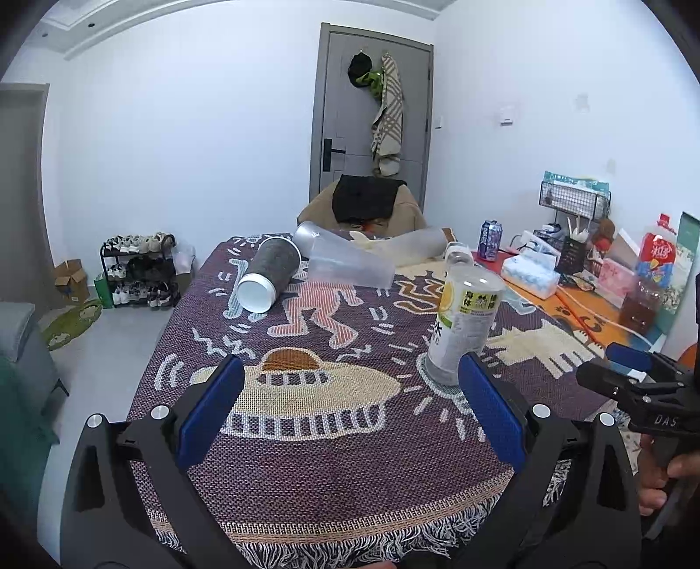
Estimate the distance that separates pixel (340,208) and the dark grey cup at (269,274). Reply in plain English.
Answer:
Pixel (340,208) and the dark grey cup at (269,274) are 34.7 inches apart.
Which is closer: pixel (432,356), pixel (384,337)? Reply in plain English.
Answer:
Looking at pixel (432,356) and pixel (384,337), what sits nearer the lens is pixel (432,356).
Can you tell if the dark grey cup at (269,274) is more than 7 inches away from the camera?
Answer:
Yep
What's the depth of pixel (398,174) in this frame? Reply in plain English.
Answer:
Along the camera's viewing axis, pixel (398,174) is 75.4 inches out.
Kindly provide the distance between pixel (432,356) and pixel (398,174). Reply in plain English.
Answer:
Between pixel (432,356) and pixel (398,174), the distance is 74.0 inches.
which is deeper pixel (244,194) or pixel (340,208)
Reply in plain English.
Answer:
Between pixel (244,194) and pixel (340,208), the object deeper in the scene is pixel (244,194).
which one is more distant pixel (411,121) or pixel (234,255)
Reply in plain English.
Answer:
Measured from the camera, the farther of pixel (411,121) and pixel (234,255) is pixel (411,121).
